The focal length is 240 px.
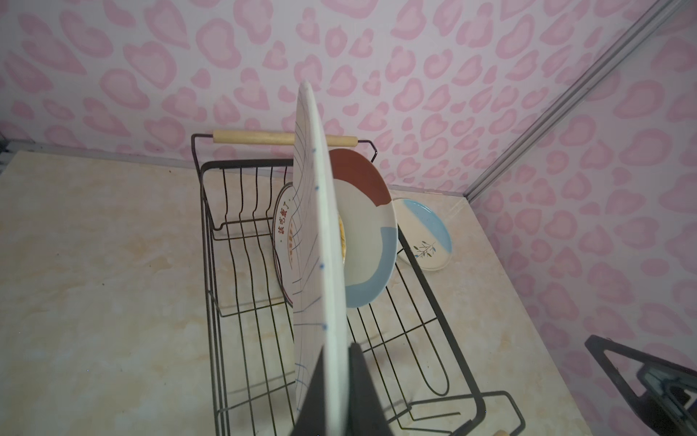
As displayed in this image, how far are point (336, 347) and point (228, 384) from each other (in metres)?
0.386

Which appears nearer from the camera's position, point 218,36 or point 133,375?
point 133,375

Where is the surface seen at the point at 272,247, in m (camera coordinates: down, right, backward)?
(0.058, -0.139, -0.508)

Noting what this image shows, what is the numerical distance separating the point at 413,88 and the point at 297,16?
272 millimetres

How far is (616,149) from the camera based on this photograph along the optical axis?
544 mm

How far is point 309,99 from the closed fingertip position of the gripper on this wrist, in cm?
10.5

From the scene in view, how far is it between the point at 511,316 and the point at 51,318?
88.8cm

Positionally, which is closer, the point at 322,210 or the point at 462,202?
the point at 322,210

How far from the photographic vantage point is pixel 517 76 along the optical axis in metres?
0.557

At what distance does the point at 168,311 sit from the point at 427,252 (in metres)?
0.562

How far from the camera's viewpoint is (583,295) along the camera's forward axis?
0.586 meters

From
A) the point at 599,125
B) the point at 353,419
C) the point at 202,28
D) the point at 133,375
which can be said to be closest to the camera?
the point at 353,419

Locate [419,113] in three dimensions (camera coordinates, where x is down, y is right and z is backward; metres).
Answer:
(-0.238, 0.197, -0.592)

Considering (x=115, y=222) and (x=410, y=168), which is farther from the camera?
(x=410, y=168)

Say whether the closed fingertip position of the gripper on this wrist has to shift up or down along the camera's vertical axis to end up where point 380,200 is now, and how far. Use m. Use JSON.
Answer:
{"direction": "up", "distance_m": 0.075}

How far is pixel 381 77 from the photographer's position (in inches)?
20.05

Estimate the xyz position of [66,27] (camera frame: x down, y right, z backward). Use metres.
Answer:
(-0.270, -0.412, -0.366)

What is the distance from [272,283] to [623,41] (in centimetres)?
87.3

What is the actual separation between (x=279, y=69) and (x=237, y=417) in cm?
54.6

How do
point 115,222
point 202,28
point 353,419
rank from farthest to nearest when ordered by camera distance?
point 115,222 → point 202,28 → point 353,419

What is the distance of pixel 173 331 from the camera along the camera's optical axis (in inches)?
14.94

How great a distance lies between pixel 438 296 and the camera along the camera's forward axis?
0.575 m

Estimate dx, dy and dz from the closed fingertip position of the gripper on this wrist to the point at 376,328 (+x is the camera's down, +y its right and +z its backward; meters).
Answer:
(0.155, 0.075, -0.390)

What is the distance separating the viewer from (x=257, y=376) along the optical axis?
1.253 feet

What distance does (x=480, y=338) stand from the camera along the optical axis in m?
0.547

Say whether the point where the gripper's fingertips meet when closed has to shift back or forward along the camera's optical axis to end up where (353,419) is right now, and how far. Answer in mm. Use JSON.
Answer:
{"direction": "back", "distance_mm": 32}

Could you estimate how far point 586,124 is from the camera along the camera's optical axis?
1.944 feet
